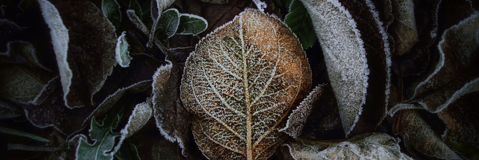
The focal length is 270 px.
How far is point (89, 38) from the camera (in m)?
0.109
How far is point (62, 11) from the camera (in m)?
0.102
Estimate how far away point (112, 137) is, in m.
0.118
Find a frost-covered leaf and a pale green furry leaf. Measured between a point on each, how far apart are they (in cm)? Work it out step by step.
Frost-covered leaf: at (171, 106), depth ≈ 11.8 cm
Pale green furry leaf: at (122, 51), depth ≈ 11.3 cm
Difference in the image plane ≈ 3.1 cm
Depth difference = 11.8 - 11.3 = 0.5 cm
Straight-line distance = sqrt(difference in the image plane^2 + depth difference^2) = sqrt(3.1^2 + 0.5^2) = 3.1 cm
